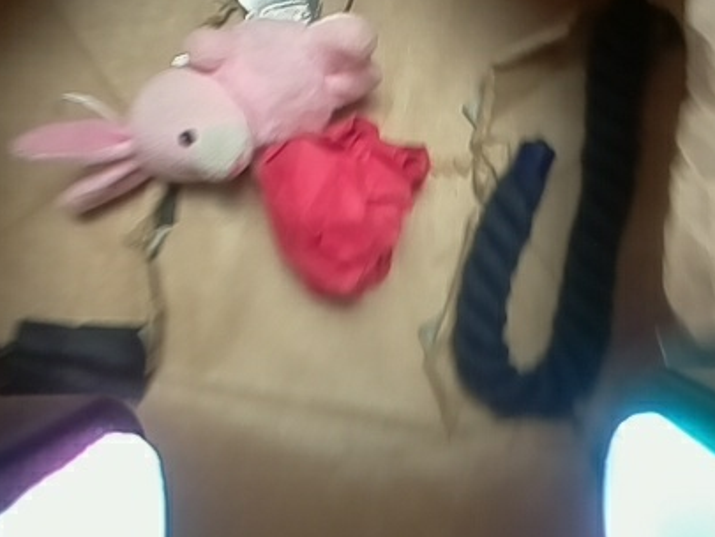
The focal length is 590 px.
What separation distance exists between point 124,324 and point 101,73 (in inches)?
3.67

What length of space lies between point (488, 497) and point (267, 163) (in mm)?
138

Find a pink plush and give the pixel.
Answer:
(218, 112)

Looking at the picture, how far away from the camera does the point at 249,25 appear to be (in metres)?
0.186

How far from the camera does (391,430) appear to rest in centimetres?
20.9

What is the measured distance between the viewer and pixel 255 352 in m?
0.209

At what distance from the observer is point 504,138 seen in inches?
8.24

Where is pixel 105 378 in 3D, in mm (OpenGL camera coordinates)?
(-88, -39, -203)

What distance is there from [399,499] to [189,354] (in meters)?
0.090

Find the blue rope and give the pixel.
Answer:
[590, 257]

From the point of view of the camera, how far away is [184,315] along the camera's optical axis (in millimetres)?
209

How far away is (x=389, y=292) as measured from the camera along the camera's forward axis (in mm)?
210

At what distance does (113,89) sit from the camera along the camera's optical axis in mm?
210

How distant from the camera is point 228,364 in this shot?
0.209 metres

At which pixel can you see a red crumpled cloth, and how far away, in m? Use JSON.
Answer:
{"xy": [341, 209], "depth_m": 0.176}

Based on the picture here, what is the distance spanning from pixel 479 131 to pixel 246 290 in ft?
0.336

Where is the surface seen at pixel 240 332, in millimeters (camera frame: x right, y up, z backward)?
(-41, -23, -210)
